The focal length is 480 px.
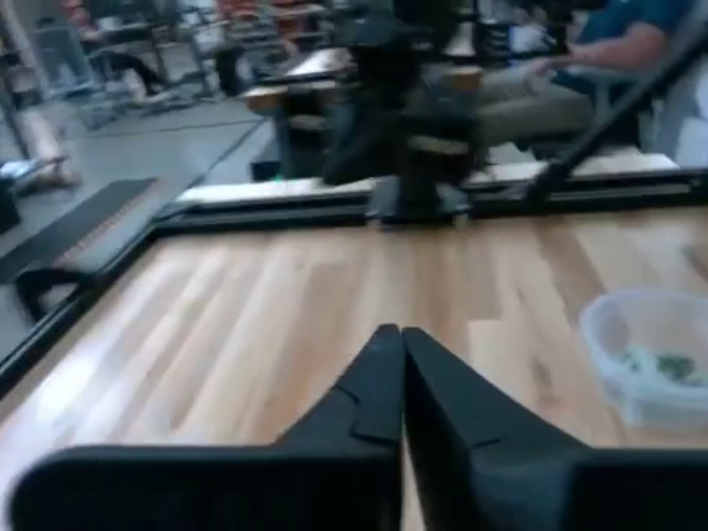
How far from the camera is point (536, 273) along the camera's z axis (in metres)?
0.482

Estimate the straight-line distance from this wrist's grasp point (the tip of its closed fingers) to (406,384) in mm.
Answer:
25

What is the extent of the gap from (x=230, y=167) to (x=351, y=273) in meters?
3.039

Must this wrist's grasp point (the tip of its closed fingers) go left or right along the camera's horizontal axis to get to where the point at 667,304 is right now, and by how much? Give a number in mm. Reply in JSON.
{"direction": "right", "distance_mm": 215}

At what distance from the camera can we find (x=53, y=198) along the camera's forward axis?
3.691 meters

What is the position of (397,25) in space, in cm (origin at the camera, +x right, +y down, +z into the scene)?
(3.4, -18.9, 37.7)

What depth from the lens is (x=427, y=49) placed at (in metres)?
0.408

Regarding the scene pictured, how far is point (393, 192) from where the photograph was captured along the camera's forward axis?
625 millimetres

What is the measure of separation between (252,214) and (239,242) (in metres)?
0.056

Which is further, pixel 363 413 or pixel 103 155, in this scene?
pixel 103 155

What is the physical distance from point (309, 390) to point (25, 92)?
16.800 ft

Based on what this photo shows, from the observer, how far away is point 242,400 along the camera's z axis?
1.269ft

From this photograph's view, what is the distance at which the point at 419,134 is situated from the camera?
0.393m

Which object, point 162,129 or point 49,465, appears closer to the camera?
point 49,465

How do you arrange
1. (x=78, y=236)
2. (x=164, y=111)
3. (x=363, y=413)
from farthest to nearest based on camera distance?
1. (x=164, y=111)
2. (x=78, y=236)
3. (x=363, y=413)

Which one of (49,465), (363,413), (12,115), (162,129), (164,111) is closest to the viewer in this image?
(49,465)

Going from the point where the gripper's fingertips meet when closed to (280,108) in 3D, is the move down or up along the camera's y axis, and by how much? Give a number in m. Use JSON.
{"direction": "up", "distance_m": 0.165}

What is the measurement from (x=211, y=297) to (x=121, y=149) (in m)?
4.205

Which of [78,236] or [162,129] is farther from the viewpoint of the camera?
[162,129]

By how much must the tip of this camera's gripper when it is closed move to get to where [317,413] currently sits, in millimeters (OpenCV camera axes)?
(-17, 1, -42)

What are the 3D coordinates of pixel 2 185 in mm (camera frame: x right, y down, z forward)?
(-2337, -534, 3185)

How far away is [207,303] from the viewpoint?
52.0 cm

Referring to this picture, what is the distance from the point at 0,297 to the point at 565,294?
9.323ft

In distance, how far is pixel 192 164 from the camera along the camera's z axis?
349.7 cm

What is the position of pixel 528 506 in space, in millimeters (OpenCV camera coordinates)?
(16, 22, 44)

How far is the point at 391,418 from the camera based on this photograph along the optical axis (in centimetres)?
6.6

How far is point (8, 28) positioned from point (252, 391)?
5105 mm
